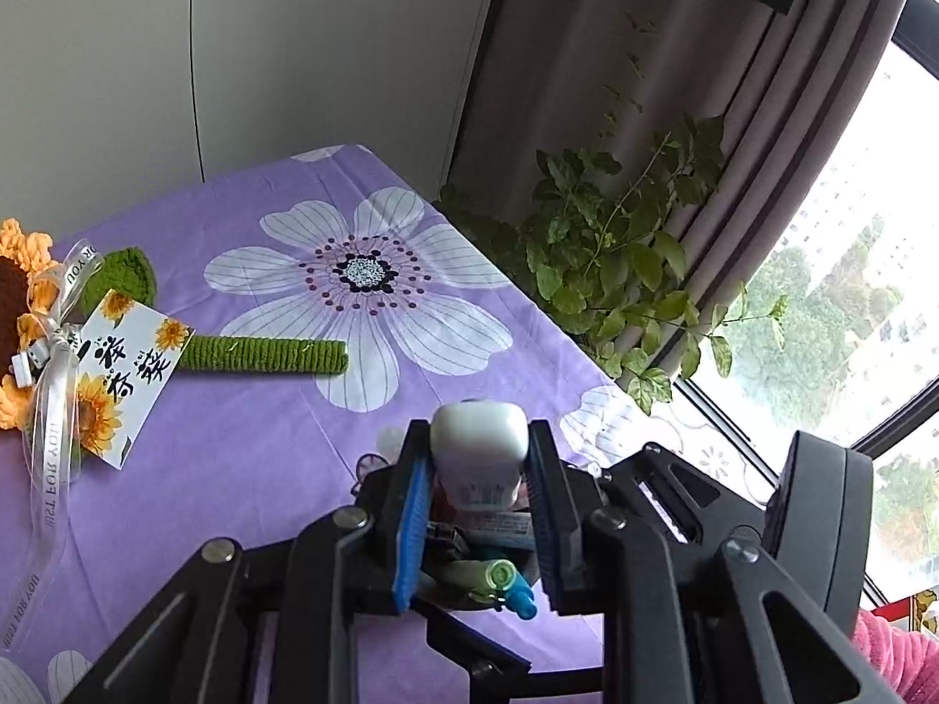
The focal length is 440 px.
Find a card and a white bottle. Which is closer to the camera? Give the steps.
Card: pixel (128, 351), depth: about 22.1 cm
White bottle: pixel (480, 439), depth: about 10.7 cm
Depths: 10.7 < 22.1
Closer: white bottle
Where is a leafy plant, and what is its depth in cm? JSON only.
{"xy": [596, 260], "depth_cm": 62.2}
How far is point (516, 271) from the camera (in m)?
0.643
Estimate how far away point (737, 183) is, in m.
0.585
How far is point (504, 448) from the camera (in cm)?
10.7
